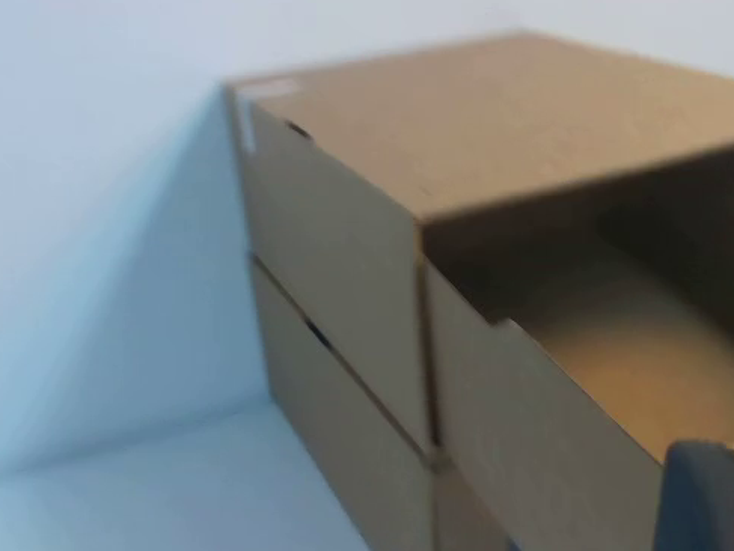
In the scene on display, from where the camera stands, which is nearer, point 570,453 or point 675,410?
point 570,453

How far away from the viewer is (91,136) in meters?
0.660

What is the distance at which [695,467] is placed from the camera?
10.5 cm

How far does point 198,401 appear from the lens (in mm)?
784

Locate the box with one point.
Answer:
[332,229]

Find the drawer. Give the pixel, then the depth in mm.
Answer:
(540, 438), 384 mm

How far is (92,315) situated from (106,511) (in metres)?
0.150

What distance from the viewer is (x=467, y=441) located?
45.3 centimetres

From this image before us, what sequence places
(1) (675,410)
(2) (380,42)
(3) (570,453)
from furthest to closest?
(2) (380,42)
(1) (675,410)
(3) (570,453)

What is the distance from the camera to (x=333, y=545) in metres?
0.636

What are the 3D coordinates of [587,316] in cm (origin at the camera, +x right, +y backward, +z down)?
(14.1, -58.3, 2.7)

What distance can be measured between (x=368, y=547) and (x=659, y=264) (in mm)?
283

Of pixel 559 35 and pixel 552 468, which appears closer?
pixel 552 468

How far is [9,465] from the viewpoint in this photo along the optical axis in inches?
28.98

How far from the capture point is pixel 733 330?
1.854ft

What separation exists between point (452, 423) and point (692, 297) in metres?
0.228

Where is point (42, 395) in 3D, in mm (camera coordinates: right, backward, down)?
(-256, -725, 95)

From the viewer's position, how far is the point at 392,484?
21.39 inches
